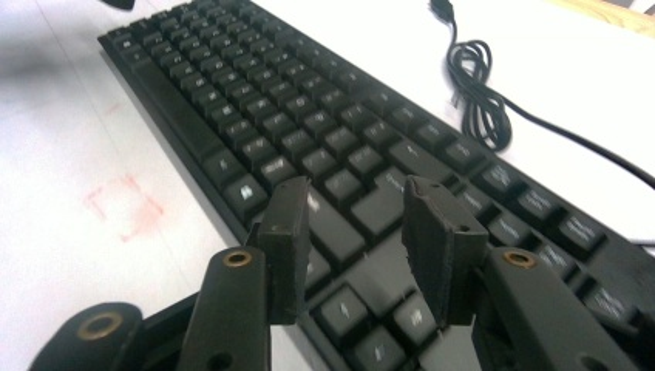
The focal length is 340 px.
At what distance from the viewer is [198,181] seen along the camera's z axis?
0.576ft

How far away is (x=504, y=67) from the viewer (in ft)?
0.846

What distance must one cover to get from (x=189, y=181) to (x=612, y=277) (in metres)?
0.204

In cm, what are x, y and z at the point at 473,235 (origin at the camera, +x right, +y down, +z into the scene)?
(3.1, 1.1, 7.2)

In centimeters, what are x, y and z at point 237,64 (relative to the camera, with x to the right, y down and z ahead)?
(-6.2, -8.4, 23.2)

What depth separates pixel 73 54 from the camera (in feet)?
0.932

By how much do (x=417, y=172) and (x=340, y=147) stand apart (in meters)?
0.041

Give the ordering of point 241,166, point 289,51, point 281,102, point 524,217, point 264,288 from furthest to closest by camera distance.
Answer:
point 289,51 > point 281,102 > point 241,166 > point 524,217 > point 264,288

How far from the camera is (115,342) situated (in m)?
0.052

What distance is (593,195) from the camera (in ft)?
0.591

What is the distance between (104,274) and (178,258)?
0.114 ft

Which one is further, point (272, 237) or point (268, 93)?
point (268, 93)

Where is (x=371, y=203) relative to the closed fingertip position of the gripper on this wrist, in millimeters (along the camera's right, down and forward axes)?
(11, 2, 41)

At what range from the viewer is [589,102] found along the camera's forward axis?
0.755ft

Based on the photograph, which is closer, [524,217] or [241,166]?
[524,217]

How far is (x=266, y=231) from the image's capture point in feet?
0.242

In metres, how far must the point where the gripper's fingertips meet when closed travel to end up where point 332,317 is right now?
0.045

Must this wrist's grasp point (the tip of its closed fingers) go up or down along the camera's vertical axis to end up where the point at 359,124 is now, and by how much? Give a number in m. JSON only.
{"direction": "up", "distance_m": 0.040}

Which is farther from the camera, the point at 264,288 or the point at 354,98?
the point at 354,98

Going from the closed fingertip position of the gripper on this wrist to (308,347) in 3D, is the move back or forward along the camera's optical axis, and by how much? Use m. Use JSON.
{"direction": "forward", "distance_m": 0.020}

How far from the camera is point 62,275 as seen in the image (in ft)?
0.519

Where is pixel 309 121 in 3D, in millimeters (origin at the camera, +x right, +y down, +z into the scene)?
(-10, -36, 189)

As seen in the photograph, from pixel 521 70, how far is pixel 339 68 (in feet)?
0.480

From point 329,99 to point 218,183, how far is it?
8.1 cm

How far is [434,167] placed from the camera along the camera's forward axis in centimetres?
16.4

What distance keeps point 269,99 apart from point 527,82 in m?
0.188

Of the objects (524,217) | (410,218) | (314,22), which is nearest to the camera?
(410,218)
